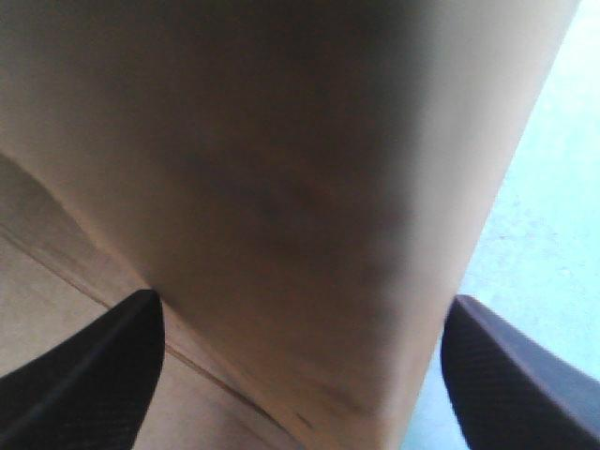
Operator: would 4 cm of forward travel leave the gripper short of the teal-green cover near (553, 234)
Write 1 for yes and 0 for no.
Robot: 1
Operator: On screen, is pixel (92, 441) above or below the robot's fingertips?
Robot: below
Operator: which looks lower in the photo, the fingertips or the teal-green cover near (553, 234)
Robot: the fingertips
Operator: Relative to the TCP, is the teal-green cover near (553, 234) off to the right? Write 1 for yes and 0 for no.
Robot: 1
